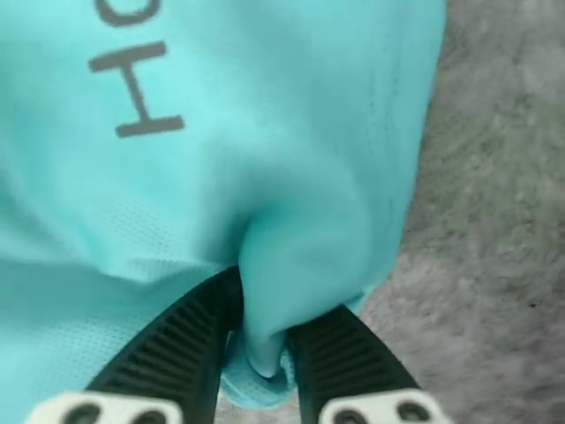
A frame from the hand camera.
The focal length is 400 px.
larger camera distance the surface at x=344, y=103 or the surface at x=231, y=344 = surface at x=231, y=344
